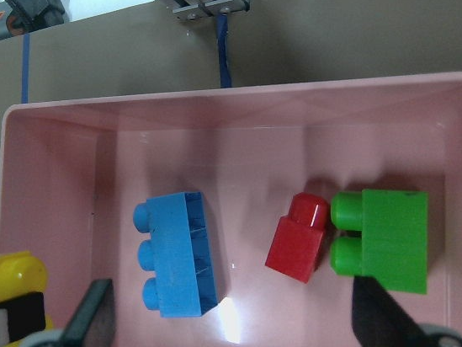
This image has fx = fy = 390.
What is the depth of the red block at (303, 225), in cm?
27.7
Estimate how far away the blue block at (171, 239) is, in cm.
29.7
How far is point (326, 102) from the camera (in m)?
0.238
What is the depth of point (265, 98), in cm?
23.8
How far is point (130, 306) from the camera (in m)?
0.362
